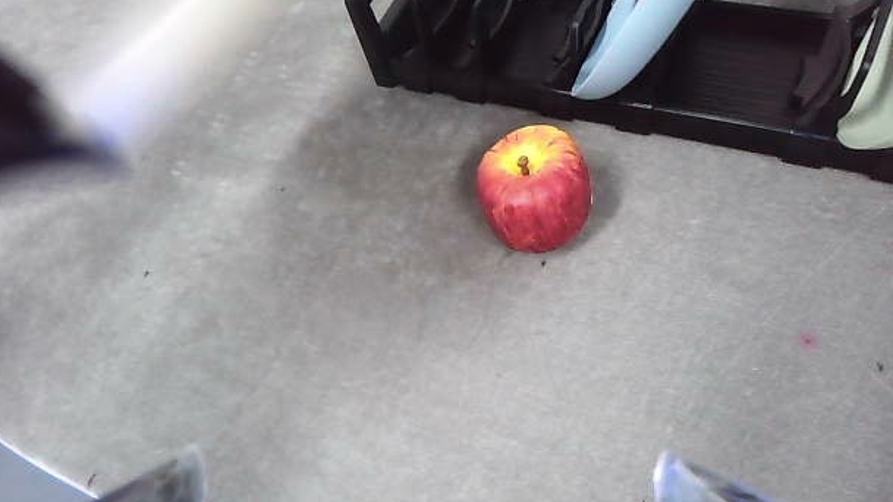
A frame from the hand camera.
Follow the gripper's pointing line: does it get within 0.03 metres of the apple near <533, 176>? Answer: No.
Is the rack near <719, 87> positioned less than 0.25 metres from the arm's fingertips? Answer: No.
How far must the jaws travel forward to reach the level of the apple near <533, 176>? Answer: 0.277 metres or so.
